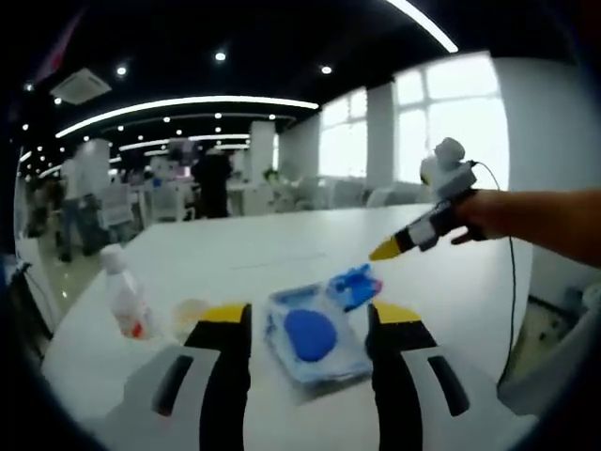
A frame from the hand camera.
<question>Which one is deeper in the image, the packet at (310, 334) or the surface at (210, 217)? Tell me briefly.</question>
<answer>I think the surface at (210, 217).</answer>
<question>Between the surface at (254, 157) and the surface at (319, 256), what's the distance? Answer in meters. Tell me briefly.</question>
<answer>5.52 m</answer>
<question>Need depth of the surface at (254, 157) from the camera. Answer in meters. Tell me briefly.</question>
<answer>It's 5.49 m away.</answer>
